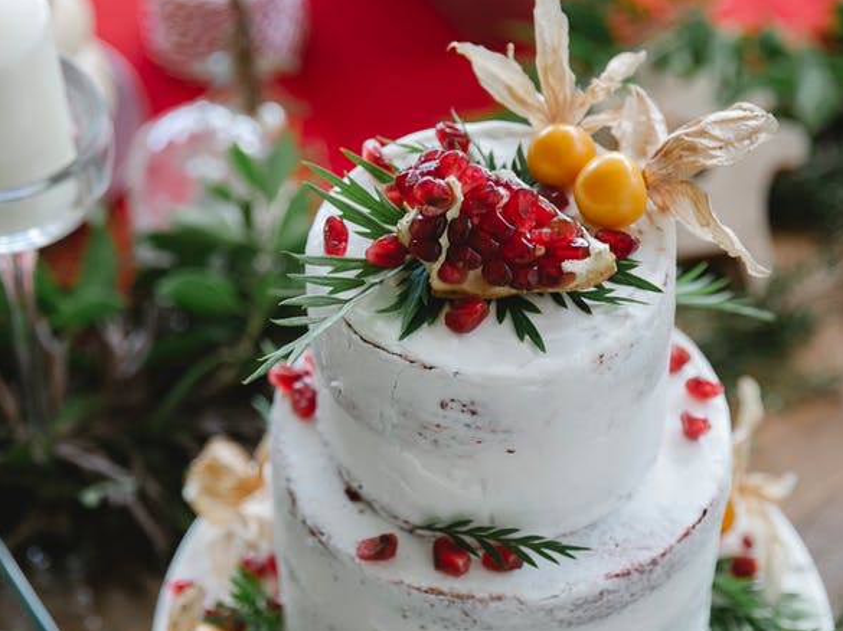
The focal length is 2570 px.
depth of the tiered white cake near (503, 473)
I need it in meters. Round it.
Approximately 0.74 m.
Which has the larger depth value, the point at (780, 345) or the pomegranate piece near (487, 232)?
The point at (780, 345) sits farther back.
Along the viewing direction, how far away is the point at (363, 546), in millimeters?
Maybe 764 mm.
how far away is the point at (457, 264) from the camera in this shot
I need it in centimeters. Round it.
Its depth is about 71 cm.
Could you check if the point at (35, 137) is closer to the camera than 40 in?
yes
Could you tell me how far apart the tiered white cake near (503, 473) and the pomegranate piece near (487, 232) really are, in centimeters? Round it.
Around 8 cm.
